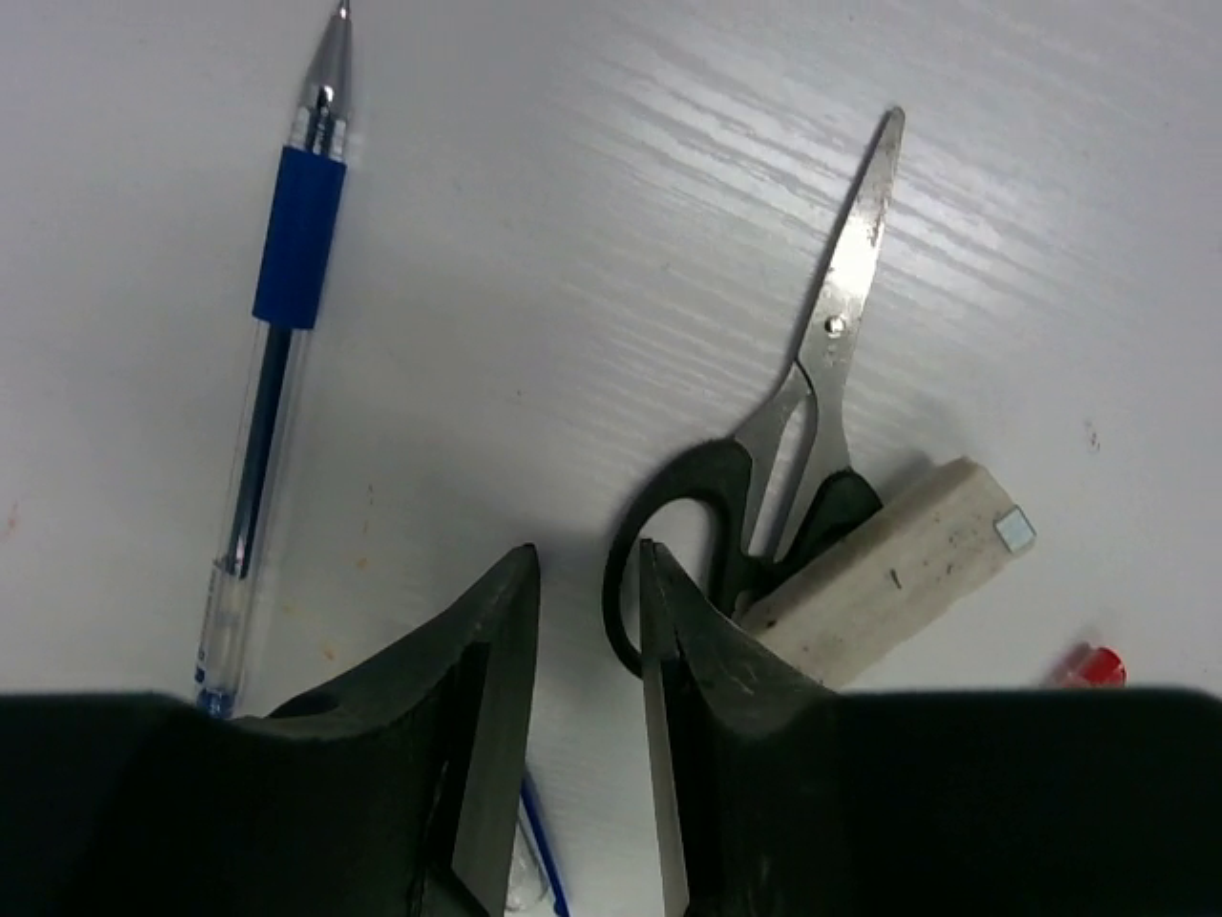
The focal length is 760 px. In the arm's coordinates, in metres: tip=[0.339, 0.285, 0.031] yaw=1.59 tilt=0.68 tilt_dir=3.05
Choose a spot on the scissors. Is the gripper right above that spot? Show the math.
Scissors: pixel (799, 402)
Going straight down, the gripper lands at: (588, 558)
Gap right in the picture ~ 0.042 m
Gap up in the picture ~ 0.030 m
Picture right, in the arm's axes = (cos(yaw), sin(yaw)) = (cos(1.59), sin(1.59)) = (-0.019, 1.000)
Picture up, in the arm's axes = (-sin(yaw), cos(yaw)) = (-1.000, -0.019)
Move = gap right * picture right + gap up * picture up = 0.042 * (-0.019, 1.000) + 0.030 * (-1.000, -0.019) = (-0.031, 0.041) m
Goal = tip + move = (0.339, 0.285) + (-0.031, 0.041) = (0.308, 0.326) m
Length of the move = sqrt((-0.031)**2 + 0.041**2) = 0.051 m
Lined up (within 0.02 m)? 0.051 >= 0.02, so no
